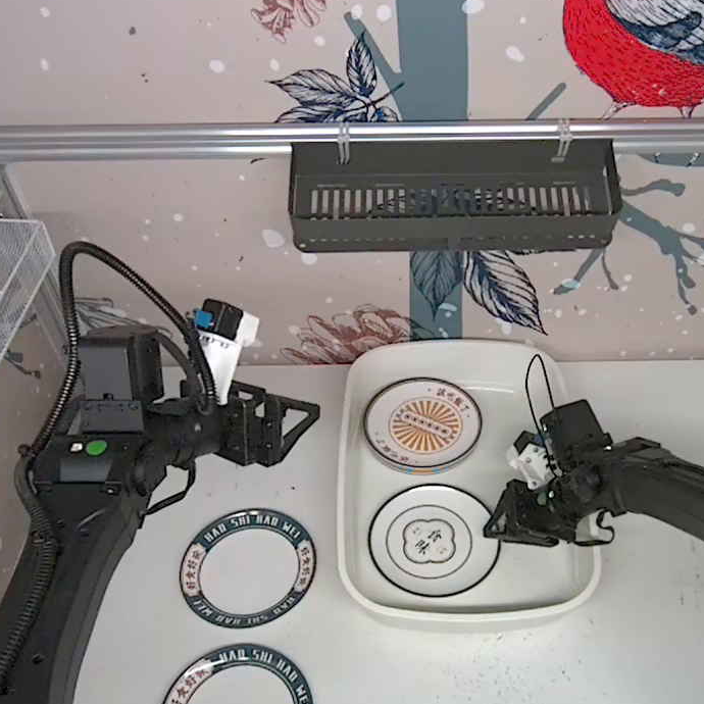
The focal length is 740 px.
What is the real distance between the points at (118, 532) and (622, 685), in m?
0.636
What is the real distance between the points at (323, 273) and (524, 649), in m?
0.625
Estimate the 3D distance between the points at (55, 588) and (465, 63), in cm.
76.7
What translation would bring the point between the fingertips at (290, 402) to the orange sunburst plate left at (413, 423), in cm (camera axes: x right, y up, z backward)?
13.4, -1.7, -34.9
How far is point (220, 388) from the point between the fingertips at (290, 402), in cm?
9.9
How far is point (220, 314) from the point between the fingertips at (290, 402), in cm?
14.1
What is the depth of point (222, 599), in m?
0.959
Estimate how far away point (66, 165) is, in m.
1.001
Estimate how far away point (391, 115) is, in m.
0.956
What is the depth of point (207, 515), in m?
1.071
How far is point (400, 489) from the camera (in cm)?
105.9
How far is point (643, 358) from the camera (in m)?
1.261
